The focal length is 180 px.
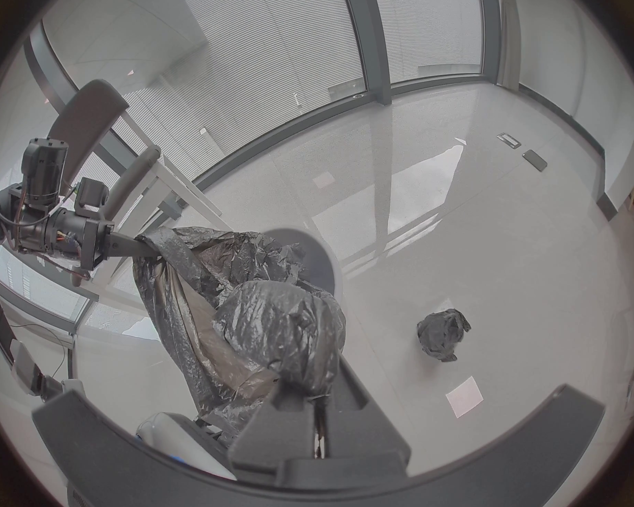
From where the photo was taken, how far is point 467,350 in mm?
310

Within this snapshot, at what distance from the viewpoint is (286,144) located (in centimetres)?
90.5

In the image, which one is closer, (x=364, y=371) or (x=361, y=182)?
(x=364, y=371)

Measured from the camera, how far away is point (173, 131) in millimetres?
675

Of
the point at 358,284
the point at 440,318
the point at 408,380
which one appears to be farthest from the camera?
the point at 358,284

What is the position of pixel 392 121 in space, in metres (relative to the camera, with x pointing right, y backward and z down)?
(0.398, -0.761, -0.694)

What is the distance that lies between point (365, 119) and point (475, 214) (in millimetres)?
761

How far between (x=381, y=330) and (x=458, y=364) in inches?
8.25

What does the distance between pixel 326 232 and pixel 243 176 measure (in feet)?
2.125

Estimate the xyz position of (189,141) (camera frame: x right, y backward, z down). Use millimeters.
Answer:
(-719, -765, -629)

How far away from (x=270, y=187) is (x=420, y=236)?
0.643 metres

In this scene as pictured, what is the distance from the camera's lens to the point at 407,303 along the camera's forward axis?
1.335 ft

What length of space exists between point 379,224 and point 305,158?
517 millimetres

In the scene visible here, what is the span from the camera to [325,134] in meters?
0.848

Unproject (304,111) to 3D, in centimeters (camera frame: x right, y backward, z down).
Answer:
(-7.7, -90.0, -85.8)

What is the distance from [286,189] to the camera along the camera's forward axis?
72.5cm

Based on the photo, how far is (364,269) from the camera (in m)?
0.480

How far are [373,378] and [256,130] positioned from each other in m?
1.246

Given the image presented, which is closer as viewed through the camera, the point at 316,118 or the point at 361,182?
the point at 361,182

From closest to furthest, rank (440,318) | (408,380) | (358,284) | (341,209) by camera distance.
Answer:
1. (440,318)
2. (408,380)
3. (358,284)
4. (341,209)

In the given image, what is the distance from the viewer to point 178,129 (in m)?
0.684

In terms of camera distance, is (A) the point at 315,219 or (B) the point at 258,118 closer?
(A) the point at 315,219

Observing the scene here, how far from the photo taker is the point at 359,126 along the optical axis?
2.630ft
